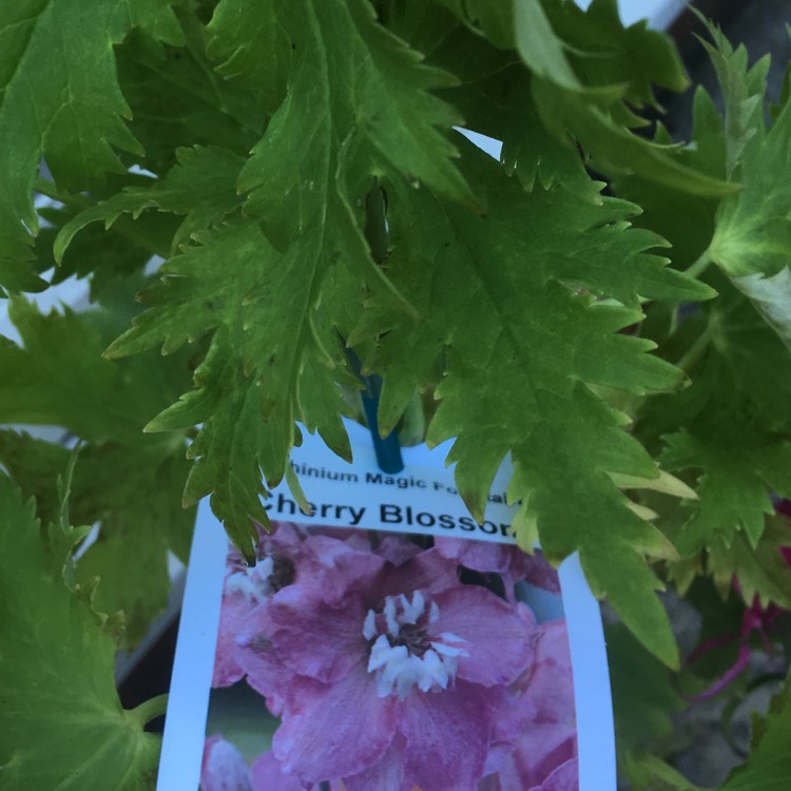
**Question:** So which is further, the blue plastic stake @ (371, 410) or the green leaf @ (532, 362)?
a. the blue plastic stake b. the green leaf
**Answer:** a. the blue plastic stake

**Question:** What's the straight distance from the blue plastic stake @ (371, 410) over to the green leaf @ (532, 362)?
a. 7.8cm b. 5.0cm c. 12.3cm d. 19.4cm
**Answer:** b. 5.0cm

